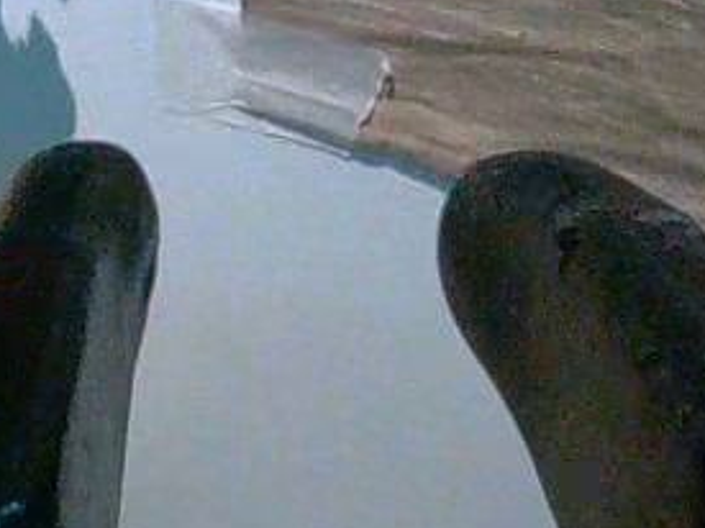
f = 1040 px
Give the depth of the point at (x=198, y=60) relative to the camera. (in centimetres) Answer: Close to 31.3 centimetres.
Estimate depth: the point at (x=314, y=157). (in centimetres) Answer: Around 31.6 centimetres.
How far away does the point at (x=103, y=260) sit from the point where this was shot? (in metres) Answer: Its depth is about 0.081 metres.
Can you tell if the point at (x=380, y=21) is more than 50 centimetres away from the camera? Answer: Nope
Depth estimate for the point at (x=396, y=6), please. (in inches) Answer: Close to 10.2 inches.
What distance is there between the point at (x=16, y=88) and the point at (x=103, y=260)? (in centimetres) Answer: ~31.4 centimetres
